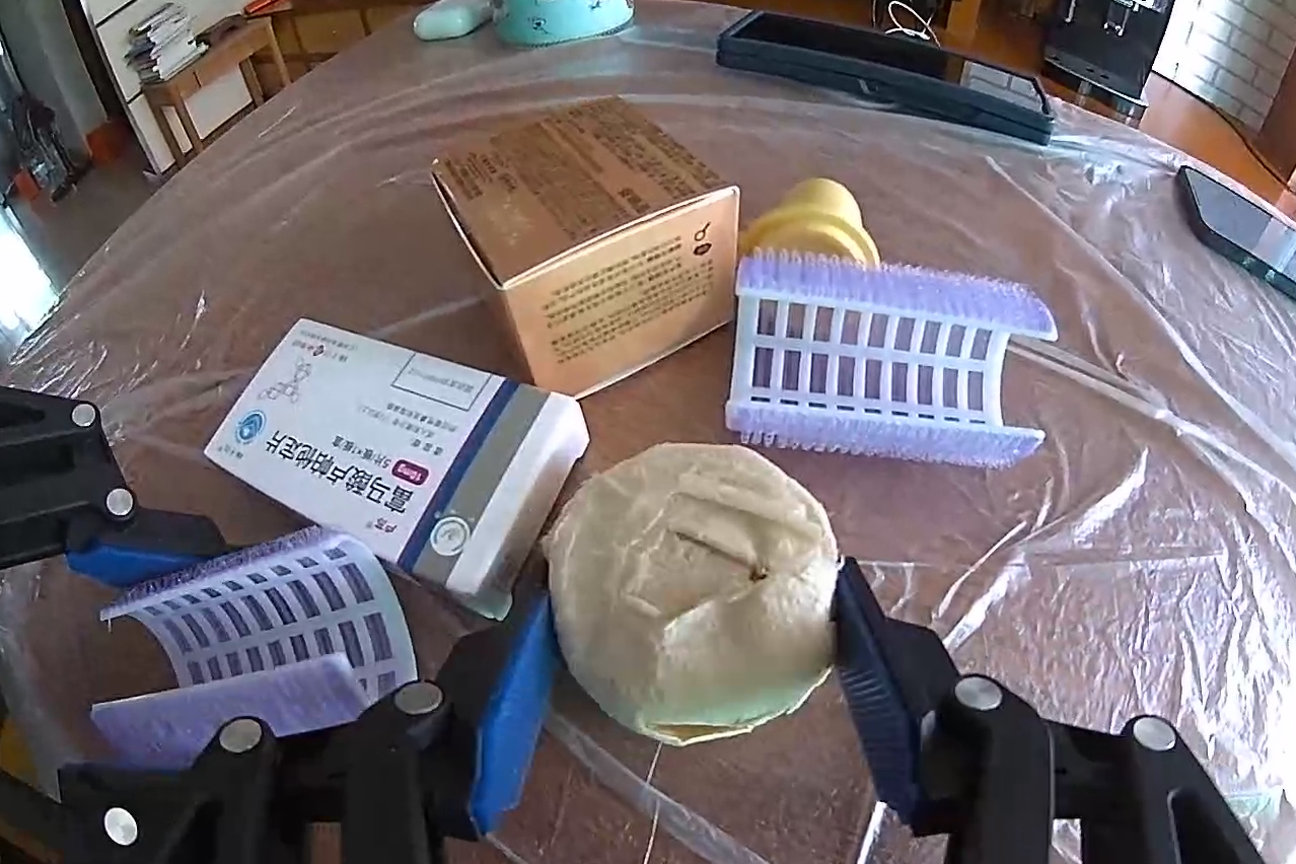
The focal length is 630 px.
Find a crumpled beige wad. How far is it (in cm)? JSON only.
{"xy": [694, 606], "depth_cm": 9.9}
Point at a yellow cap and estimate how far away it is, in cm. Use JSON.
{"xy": [815, 213], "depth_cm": 14.3}
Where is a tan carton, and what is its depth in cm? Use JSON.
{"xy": [599, 233], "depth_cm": 12.1}
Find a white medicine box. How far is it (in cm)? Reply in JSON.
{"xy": [407, 445], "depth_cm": 12.8}
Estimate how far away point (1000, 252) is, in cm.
18.9
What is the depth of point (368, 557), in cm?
11.0
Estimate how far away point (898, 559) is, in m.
0.131
